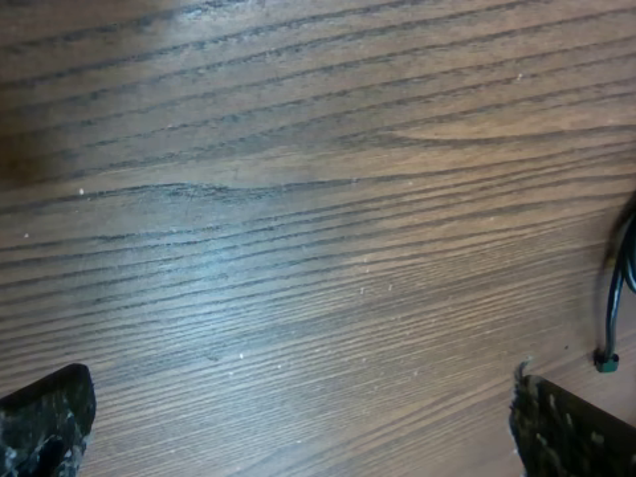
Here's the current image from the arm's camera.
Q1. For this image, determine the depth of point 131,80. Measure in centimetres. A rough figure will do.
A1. It's roughly 10 centimetres from the lens.

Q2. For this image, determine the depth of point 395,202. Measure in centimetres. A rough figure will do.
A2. It's roughly 15 centimetres from the lens.

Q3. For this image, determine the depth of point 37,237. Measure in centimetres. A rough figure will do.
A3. It's roughly 11 centimetres from the lens.

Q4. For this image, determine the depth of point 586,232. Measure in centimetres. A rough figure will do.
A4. It's roughly 20 centimetres from the lens.

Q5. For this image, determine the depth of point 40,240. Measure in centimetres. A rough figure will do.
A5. It's roughly 11 centimetres from the lens.

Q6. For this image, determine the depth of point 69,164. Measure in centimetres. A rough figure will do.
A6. It's roughly 11 centimetres from the lens.

